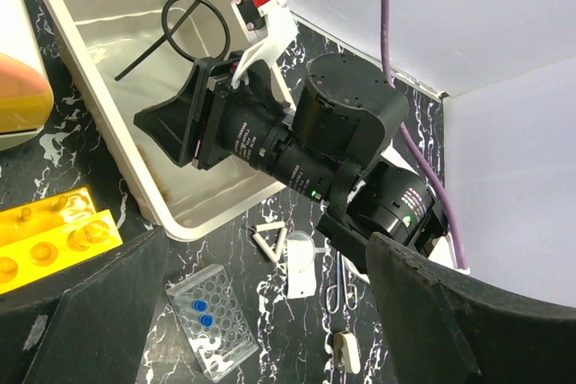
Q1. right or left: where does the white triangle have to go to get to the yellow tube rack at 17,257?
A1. Left

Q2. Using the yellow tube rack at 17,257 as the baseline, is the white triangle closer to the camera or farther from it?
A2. Farther

